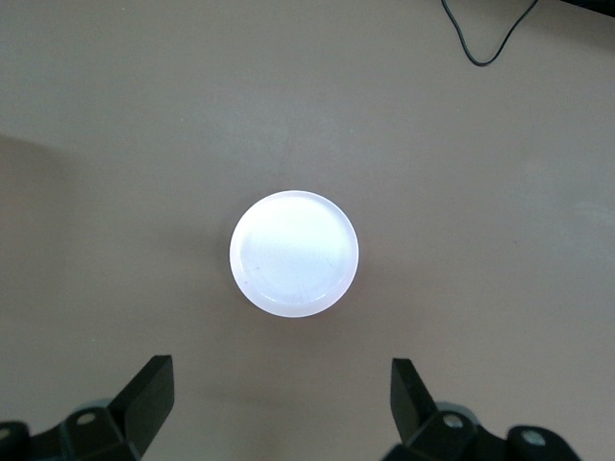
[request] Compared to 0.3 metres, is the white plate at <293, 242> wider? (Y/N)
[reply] N.
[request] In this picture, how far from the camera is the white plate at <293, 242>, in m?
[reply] 0.546 metres.
